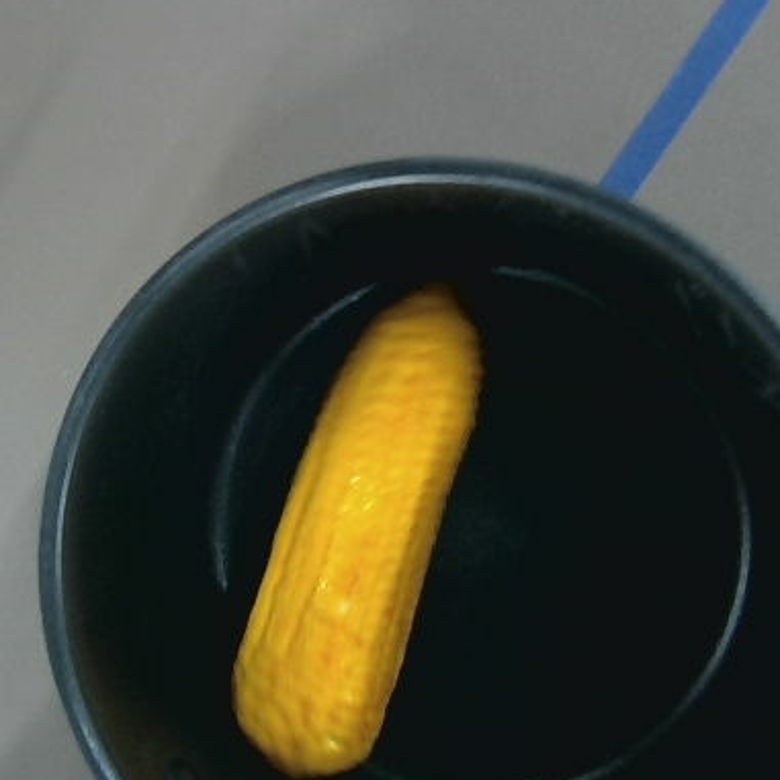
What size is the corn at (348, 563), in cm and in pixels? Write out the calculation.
True span ≈ 13.8 cm
Endpoints: (285, 773), (433, 285)
Apparent span = √((433 - 285)² + (773 - 285)²) = 510 px
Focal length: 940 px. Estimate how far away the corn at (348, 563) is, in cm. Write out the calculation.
Distance = focal length × true span / apparent span = 940 × 13.8 / 510 = 25.4 cm
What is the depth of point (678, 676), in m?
0.256
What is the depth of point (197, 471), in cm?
28.2
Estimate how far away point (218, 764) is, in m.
0.244
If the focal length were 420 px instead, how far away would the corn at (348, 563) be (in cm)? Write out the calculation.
Distance = focal length × true span / apparent span = 420 × 13.8 / 510 = 11.4 cm
